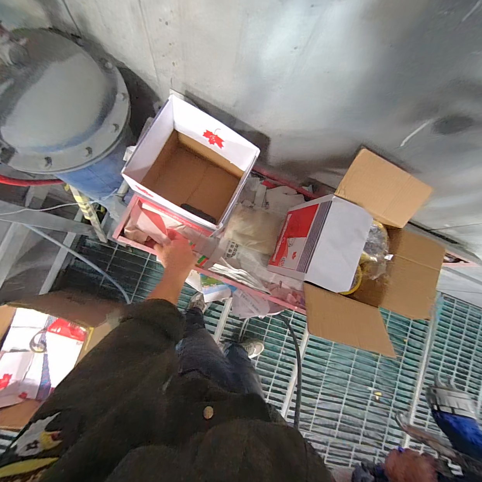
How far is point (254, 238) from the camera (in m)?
0.63
